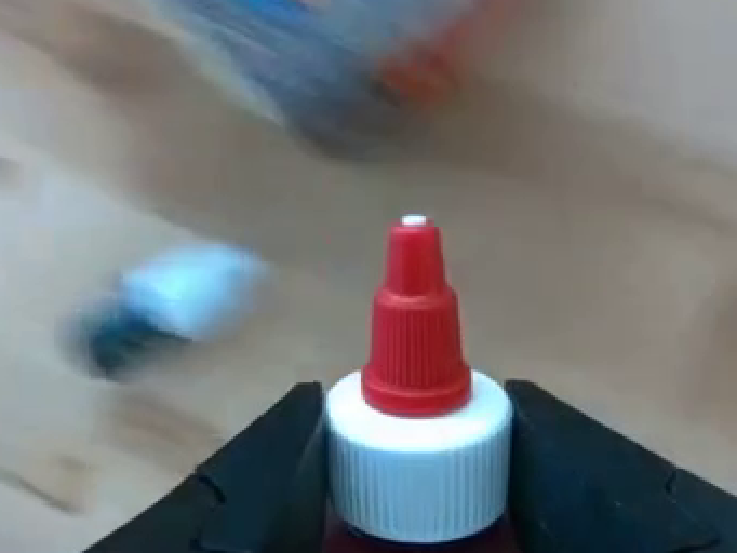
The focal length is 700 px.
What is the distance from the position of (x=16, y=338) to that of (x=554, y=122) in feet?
0.491

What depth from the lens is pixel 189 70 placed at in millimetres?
172

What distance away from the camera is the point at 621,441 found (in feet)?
0.278

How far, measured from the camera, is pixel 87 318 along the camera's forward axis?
0.603 ft

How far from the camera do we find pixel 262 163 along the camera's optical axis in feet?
0.553

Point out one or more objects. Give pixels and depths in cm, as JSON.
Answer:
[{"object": "red-capped bottle", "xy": [416, 402], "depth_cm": 8.9}]

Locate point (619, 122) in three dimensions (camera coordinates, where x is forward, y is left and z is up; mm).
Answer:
(149, -53, 32)

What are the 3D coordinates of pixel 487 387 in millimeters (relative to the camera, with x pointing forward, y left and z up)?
(97, -17, -16)

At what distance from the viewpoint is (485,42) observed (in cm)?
15.4

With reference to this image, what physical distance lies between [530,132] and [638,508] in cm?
10.2

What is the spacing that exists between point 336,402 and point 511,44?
0.096 m

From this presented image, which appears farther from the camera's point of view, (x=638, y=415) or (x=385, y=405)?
(x=638, y=415)

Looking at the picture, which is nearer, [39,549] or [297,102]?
[297,102]

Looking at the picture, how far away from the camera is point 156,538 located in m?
0.060

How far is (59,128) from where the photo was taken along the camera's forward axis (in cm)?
18.1

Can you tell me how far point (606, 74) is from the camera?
149 millimetres

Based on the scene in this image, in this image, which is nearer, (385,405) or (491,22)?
(385,405)
